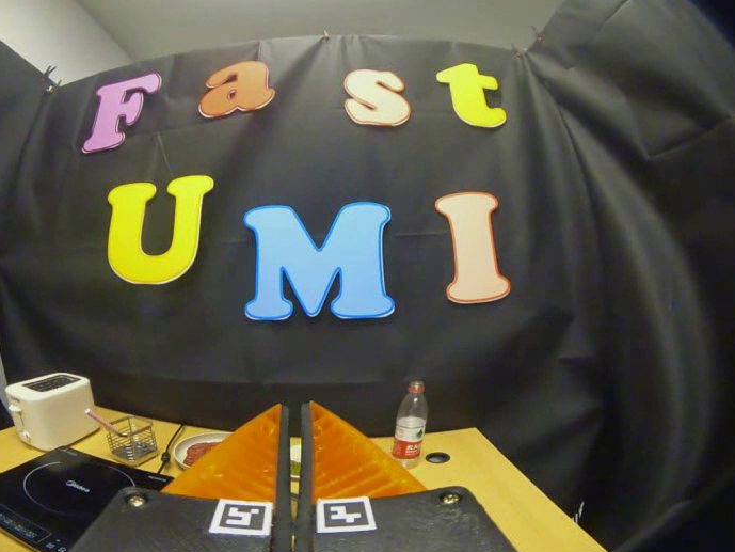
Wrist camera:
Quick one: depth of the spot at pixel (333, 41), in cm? ~94.6 cm
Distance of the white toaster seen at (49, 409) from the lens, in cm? ~41.5 cm
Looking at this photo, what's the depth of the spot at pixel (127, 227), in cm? ~77.0 cm
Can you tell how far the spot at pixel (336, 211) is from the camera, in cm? ~82.6 cm
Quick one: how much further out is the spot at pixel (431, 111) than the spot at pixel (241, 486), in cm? ~81.5 cm
